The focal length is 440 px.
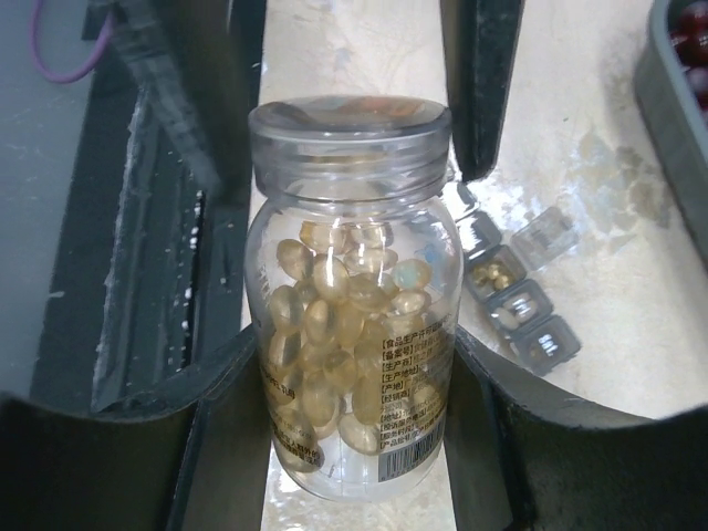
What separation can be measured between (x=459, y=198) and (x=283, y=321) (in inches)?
10.24

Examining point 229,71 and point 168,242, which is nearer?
point 229,71

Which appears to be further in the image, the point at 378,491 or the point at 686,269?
the point at 686,269

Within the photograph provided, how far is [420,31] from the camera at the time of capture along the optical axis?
37.0 centimetres

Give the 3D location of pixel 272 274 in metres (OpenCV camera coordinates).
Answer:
(-0.018, 0.001, 0.089)

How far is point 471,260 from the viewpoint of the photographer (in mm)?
295

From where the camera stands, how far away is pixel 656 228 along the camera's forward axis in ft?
1.02

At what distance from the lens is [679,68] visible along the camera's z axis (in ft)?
0.89

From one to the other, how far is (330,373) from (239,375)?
0.068 feet

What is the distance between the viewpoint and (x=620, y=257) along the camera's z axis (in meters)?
0.31

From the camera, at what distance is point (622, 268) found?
307 millimetres

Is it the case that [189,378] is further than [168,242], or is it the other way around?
[168,242]

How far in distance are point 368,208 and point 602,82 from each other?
355 millimetres

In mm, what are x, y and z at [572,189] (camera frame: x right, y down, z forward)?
(157, -62, 324)

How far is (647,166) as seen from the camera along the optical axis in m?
0.32

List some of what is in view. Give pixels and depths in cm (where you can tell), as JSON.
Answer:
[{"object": "clear pill bottle", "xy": [352, 333]}, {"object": "strip", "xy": [520, 300], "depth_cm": 28.8}]

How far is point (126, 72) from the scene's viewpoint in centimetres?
37.7

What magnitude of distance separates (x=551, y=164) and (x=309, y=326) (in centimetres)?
30.2
